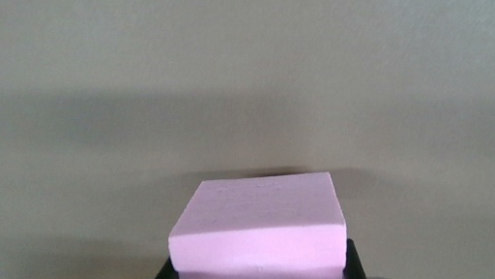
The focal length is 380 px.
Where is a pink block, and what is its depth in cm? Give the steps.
Position in the image: (259, 243)
Edges: (173, 262), (344, 262)
Size in the image = 344 − 173 = 171 px
True size ≈ 5.9 cm
Depth = focal length × true size ÷ size in the image = 380 × 5.9 ÷ 171 = 13.1 cm
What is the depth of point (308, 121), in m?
0.204
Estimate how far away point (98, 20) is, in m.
0.199
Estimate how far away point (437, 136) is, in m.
0.203
